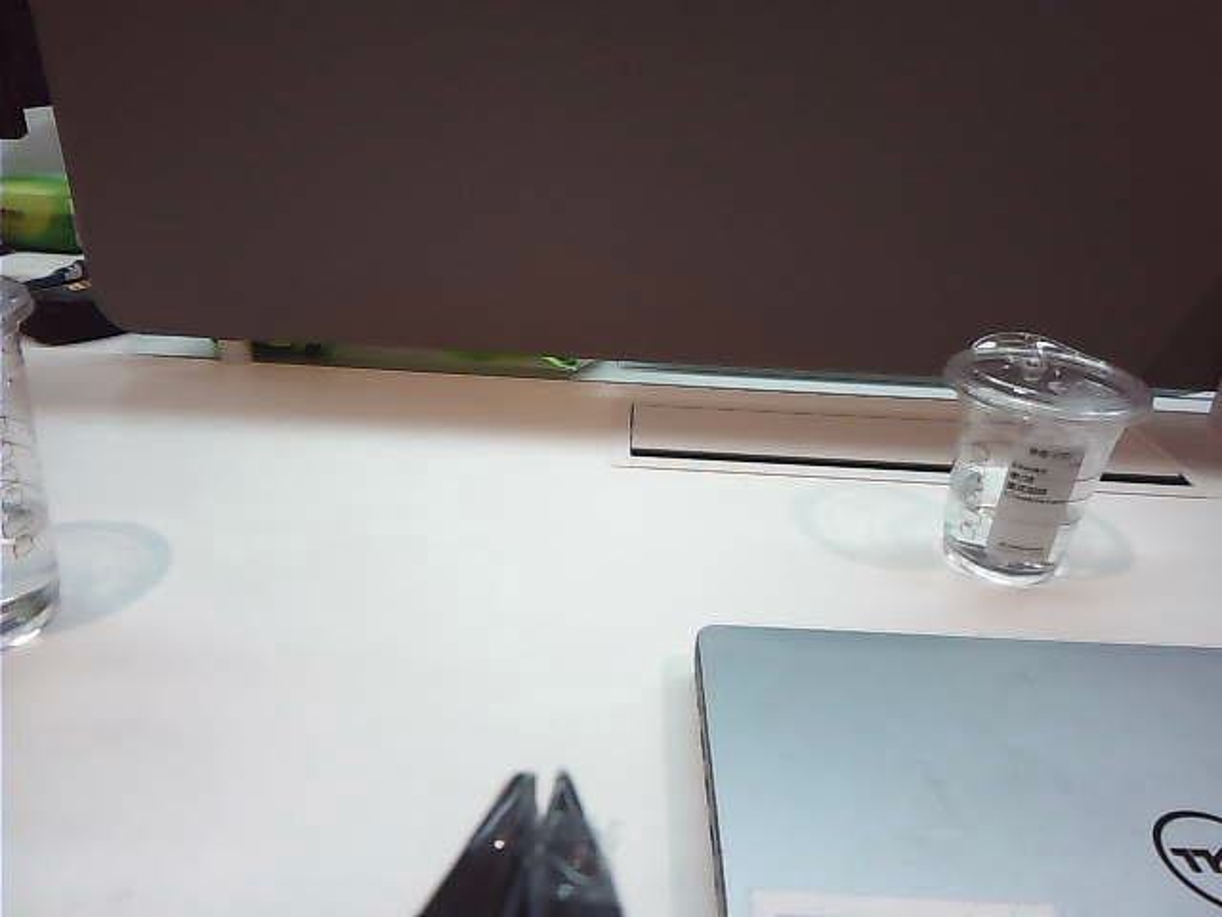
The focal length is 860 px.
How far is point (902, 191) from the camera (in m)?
0.617
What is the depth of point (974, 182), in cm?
61.3
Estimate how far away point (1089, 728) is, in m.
0.329
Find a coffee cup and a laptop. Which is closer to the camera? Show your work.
Coffee cup: pixel (1032, 482), depth ≈ 42.3 cm
Laptop: pixel (957, 765), depth ≈ 30.9 cm
Depths: 30.9 < 42.3
Closer: laptop
